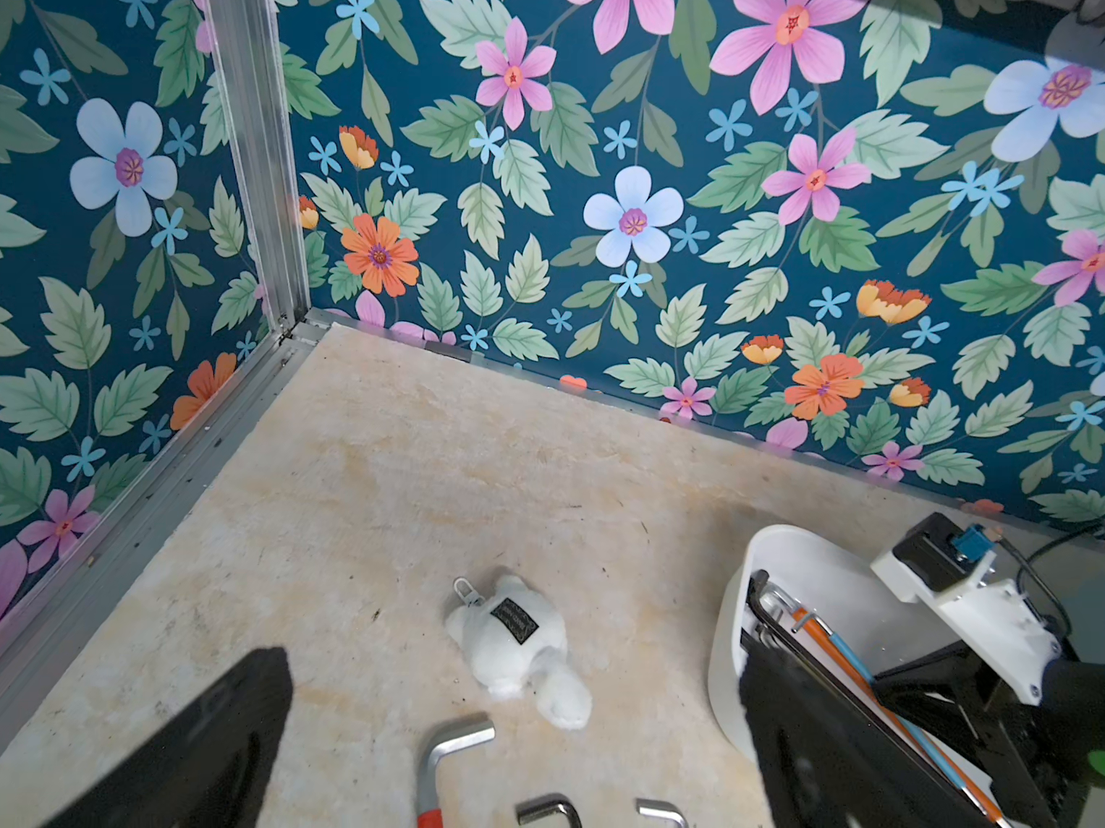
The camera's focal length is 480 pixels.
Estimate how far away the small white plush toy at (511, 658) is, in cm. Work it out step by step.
True size ≈ 6.4 cm
Edges: (477, 679), (564, 626)
Size in pixels = √((564 − 477)² + (679 − 626)²) = 102 px
Distance from the camera = focal length × true size / size in pixels = 480 × 6.4 / 102 = 30.1 cm
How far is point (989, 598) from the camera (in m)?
0.27
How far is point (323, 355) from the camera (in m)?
0.52
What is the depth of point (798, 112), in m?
0.38
